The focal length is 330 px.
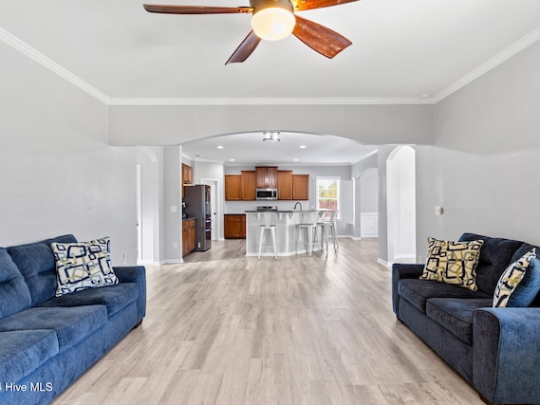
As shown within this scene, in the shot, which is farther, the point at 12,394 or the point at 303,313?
the point at 303,313

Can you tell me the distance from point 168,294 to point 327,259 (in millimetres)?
3643

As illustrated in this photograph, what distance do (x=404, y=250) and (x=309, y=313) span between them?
4.16m

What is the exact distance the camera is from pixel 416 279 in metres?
3.27

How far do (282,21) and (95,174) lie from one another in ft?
11.1

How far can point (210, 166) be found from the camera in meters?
10.6

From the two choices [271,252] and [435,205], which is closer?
[435,205]

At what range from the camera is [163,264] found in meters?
6.48

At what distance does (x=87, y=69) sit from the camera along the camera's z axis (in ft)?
11.6

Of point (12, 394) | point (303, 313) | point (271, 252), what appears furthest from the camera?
point (271, 252)

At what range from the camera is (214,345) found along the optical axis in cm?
281

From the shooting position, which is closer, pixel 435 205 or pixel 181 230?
pixel 435 205

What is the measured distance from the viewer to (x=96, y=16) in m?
2.52

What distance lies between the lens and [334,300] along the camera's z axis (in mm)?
4069

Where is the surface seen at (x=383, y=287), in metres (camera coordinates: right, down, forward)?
(1.60, 1.20, 4.63)

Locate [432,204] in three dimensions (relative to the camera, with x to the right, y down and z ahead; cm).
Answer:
(231, 3, 468)

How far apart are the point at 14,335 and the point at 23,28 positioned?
2408 millimetres

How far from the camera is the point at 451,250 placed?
3122mm

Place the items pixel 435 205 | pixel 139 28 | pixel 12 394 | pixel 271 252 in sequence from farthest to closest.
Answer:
1. pixel 271 252
2. pixel 435 205
3. pixel 139 28
4. pixel 12 394

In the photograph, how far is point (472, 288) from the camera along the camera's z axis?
287cm

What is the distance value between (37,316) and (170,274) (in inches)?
133

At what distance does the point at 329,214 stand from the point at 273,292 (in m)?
4.62

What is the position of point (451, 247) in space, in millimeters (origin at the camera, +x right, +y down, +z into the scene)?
(1736, 427, 3152)
